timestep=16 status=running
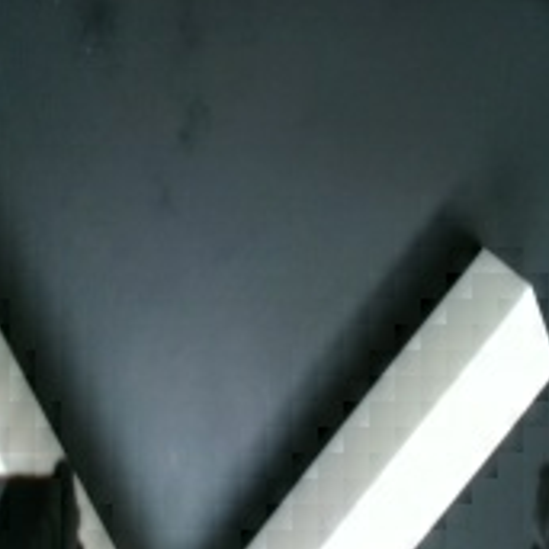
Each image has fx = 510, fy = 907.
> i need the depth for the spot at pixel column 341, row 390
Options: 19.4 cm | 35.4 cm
19.4 cm
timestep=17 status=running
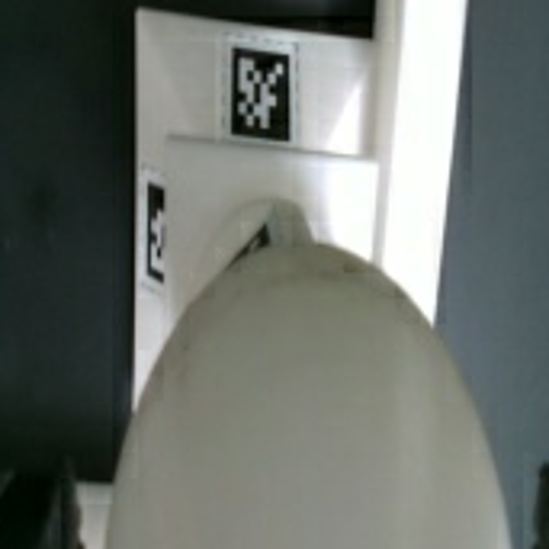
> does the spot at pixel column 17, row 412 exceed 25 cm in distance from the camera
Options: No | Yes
No
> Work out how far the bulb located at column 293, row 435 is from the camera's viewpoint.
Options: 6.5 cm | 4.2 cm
6.5 cm
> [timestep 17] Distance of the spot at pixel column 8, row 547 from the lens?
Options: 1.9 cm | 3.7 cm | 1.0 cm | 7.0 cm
7.0 cm
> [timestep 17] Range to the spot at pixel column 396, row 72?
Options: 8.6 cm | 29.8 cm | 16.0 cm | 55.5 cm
16.0 cm
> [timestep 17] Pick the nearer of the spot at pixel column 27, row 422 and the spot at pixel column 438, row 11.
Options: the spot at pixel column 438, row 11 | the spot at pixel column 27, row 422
the spot at pixel column 438, row 11
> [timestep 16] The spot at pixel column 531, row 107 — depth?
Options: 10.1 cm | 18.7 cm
18.7 cm
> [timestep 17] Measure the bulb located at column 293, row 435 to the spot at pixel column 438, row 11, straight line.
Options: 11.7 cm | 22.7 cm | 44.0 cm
11.7 cm
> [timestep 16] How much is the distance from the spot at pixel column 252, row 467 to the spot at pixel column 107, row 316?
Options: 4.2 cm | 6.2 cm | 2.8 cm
6.2 cm
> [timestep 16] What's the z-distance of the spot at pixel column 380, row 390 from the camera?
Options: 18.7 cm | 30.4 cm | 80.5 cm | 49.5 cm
18.7 cm
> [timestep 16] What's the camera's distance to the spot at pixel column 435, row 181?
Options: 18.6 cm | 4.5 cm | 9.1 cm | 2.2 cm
18.6 cm
